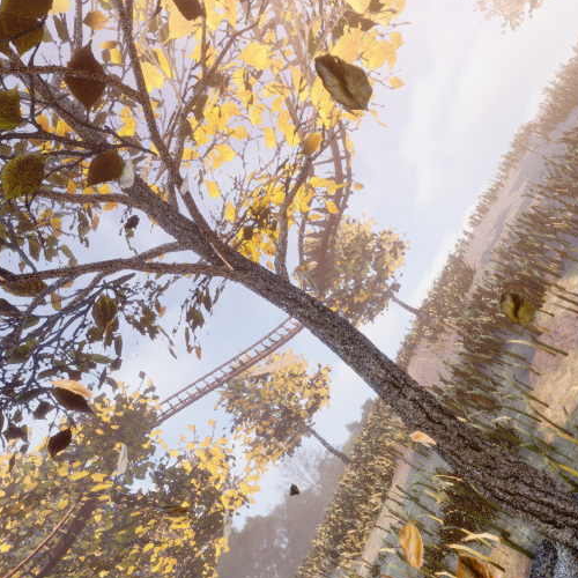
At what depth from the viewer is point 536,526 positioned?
3900 millimetres

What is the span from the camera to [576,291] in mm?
8393

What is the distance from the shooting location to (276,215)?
7865mm

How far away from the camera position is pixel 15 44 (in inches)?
107

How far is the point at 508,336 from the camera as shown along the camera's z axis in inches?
453

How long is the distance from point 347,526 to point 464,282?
638 inches

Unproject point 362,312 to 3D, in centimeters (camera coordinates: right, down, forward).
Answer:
(577, 189, 2844)

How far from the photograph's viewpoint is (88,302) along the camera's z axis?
13.4 ft

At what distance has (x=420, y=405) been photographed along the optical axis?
4055mm

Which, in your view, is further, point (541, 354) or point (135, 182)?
point (541, 354)

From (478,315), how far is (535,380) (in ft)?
21.8

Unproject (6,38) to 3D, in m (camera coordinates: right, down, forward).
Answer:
(-1.88, -1.67, 2.67)

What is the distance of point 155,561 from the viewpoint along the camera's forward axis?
1936cm

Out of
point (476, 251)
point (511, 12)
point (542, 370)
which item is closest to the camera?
point (542, 370)

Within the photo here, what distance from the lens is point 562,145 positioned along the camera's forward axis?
1906 centimetres

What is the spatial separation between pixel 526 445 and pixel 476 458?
10.6 ft

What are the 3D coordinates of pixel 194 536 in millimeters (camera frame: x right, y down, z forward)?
(-5173, 13764, 20076)

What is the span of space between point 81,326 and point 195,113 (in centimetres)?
468

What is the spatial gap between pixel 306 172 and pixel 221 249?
7.17 ft

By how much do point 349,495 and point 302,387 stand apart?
1154 cm

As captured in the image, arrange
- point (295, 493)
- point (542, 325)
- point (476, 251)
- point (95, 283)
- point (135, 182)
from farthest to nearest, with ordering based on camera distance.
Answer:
point (476, 251)
point (542, 325)
point (95, 283)
point (135, 182)
point (295, 493)

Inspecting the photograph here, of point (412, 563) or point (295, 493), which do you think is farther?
point (412, 563)

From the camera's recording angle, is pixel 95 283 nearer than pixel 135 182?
No
